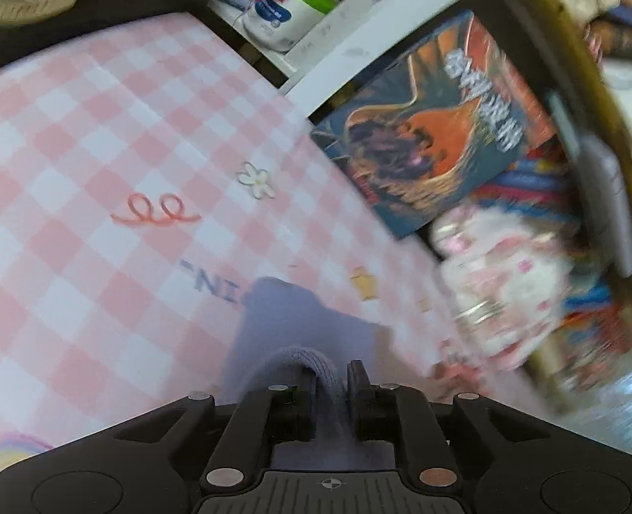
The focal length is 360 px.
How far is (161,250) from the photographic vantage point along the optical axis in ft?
0.676

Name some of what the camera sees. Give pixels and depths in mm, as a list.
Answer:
- pink checked table mat (88, 151): 193 mm
- pale lilac garment (293, 322): 254 mm
- large illustrated book (434, 132): 356 mm

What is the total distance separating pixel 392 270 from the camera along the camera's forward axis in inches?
15.28

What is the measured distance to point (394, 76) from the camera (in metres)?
0.339

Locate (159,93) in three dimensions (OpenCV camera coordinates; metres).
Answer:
(-0.128, -0.135, 0.257)

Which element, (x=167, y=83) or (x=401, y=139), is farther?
(x=401, y=139)

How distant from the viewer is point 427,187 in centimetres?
38.3

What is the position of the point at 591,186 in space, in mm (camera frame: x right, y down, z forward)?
(372, -104, 386)

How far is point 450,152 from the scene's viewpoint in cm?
36.1

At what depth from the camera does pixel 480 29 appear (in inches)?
11.65

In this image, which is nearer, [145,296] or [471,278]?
[145,296]

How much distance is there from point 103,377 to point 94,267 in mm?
58

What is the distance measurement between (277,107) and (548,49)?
373 millimetres

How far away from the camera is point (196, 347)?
0.195m

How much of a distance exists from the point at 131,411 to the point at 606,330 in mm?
829

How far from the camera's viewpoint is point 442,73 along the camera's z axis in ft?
1.073

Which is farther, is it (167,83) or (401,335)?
(401,335)

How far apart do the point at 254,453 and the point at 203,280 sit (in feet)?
0.543
